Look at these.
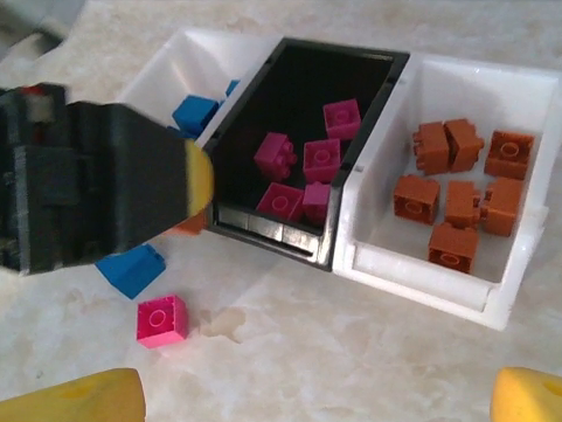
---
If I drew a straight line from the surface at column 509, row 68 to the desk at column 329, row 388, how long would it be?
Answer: The direct distance between the surface at column 509, row 68 and the desk at column 329, row 388 works out to 26.5 centimetres.
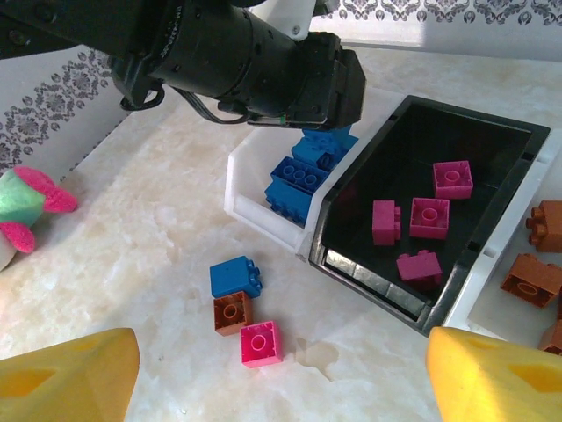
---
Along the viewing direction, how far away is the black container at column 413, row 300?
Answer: The black container at column 413, row 300 sits 25.8 centimetres from the camera.
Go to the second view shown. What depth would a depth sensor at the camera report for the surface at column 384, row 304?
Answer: The range from the camera to the surface at column 384, row 304 is 27.1 centimetres.
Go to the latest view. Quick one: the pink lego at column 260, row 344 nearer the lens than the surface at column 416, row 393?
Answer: no
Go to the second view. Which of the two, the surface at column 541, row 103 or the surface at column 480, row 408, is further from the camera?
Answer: In terms of distance to the camera, between the surface at column 541, row 103 and the surface at column 480, row 408 the larger belongs to the surface at column 541, row 103.
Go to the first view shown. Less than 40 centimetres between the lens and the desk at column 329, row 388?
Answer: yes
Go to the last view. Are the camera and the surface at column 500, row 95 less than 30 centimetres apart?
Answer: no
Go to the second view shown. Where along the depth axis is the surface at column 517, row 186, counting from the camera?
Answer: Relative to the camera, the surface at column 517, row 186 sits at a depth of 24.6 centimetres.
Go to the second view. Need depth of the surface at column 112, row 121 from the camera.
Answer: In camera coordinates, the surface at column 112, row 121 has a depth of 67.9 centimetres.
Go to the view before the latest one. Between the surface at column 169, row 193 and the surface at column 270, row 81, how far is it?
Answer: The distance from the surface at column 270, row 81 to the surface at column 169, row 193 is 22.9 centimetres.
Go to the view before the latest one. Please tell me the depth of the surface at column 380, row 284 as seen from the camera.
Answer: From the look of it, the surface at column 380, row 284 is 31.1 centimetres from the camera.
